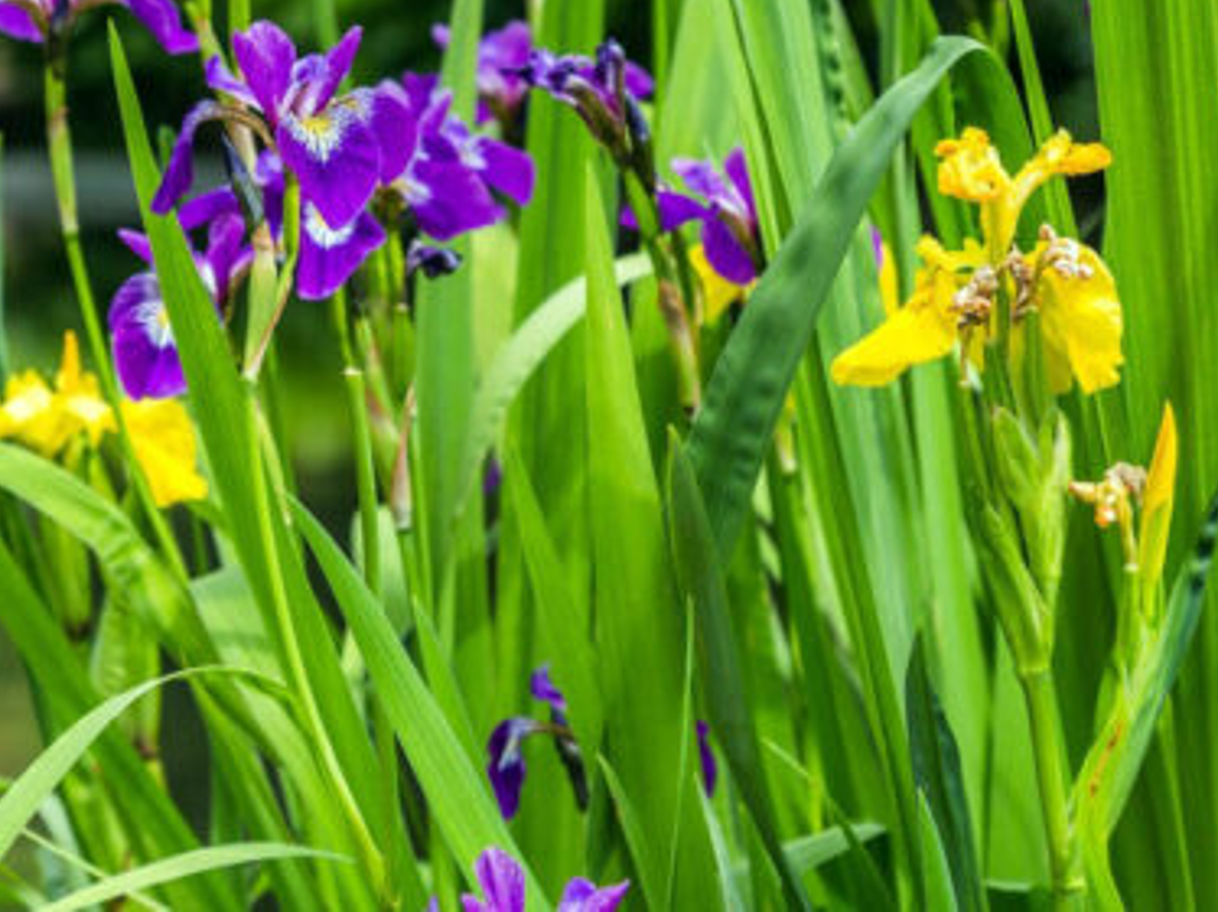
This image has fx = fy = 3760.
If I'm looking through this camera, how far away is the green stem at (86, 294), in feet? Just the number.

4.7

